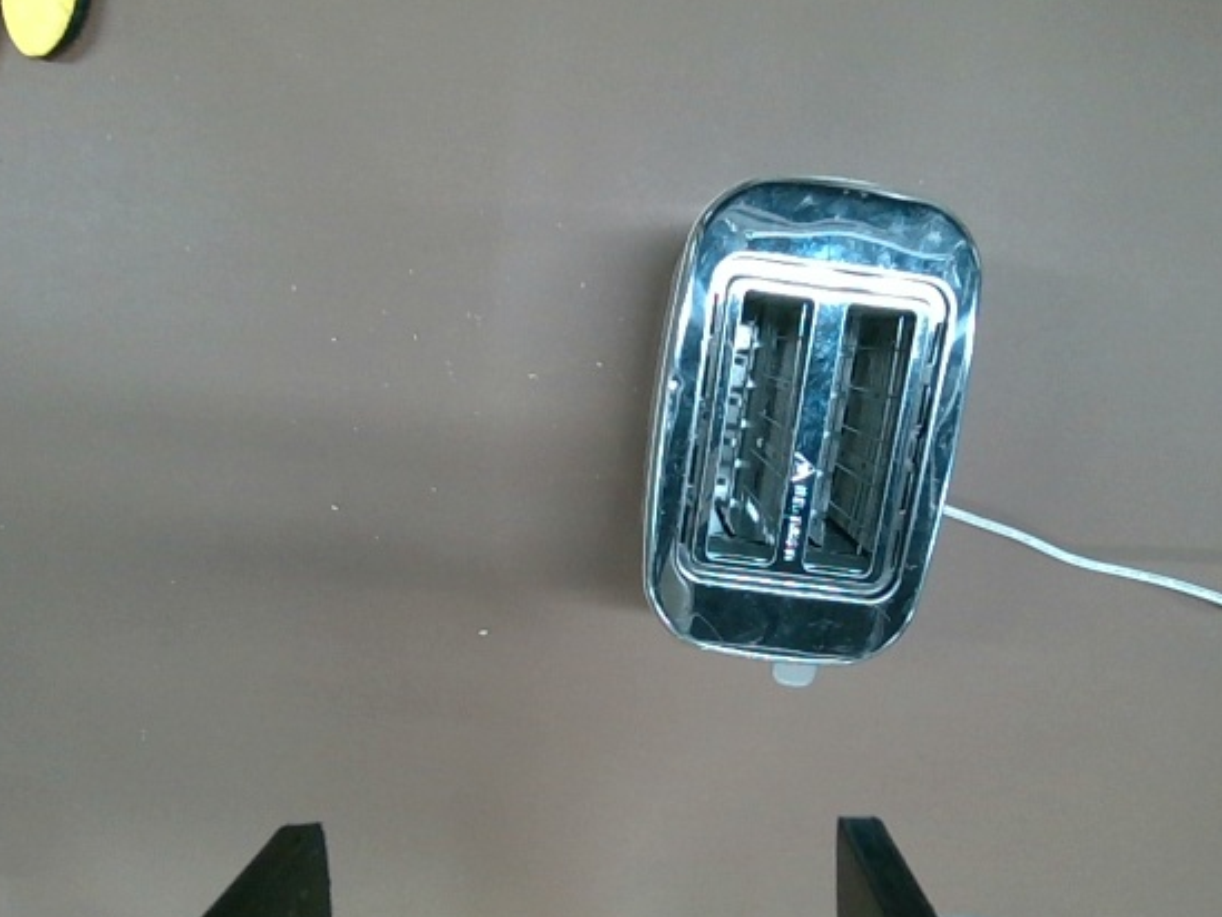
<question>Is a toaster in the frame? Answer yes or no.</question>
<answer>Yes</answer>
